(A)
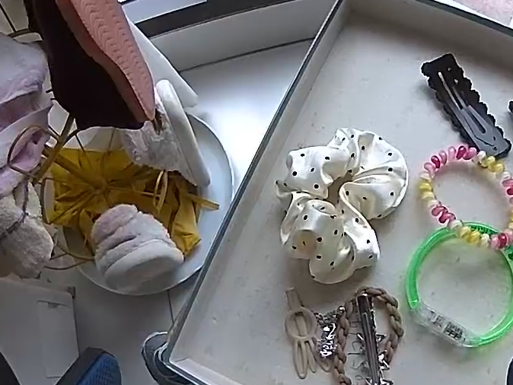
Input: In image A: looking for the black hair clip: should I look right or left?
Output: right
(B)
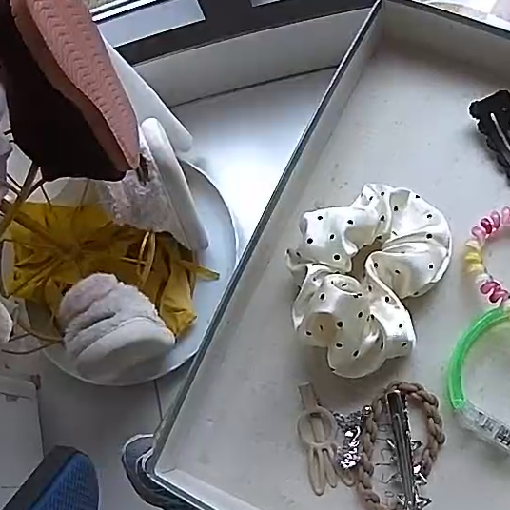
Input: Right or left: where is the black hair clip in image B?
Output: right
